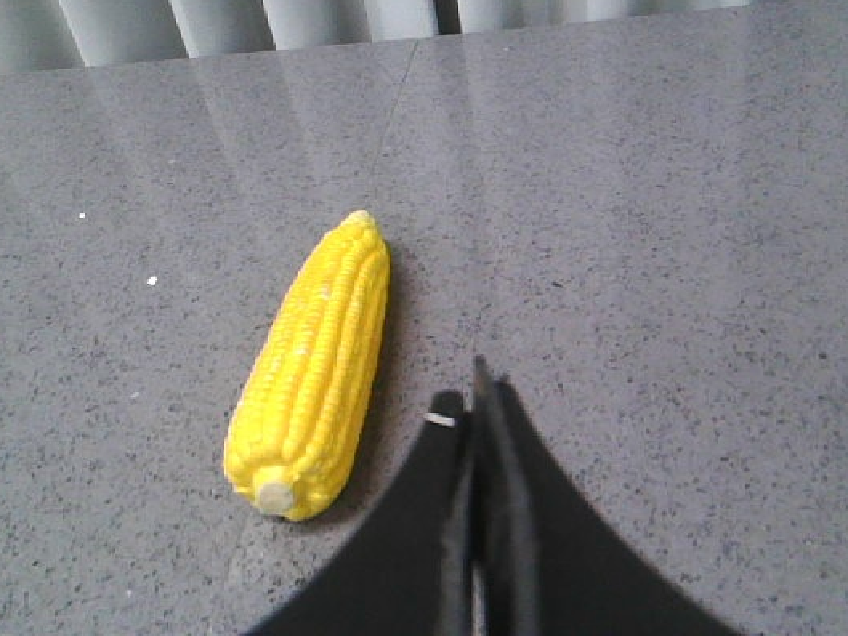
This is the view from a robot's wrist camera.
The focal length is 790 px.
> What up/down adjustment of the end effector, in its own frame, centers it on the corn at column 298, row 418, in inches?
3.7 inches down
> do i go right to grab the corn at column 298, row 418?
no
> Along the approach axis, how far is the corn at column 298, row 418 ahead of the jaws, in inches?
5.8 inches
